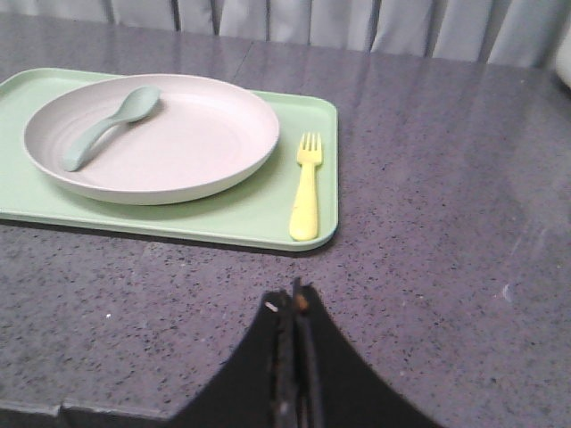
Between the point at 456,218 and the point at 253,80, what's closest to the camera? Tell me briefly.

That would be the point at 456,218.

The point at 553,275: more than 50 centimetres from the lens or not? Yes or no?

No.

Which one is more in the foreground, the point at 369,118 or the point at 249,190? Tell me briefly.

The point at 249,190 is closer.

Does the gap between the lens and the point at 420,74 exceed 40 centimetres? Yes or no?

Yes.

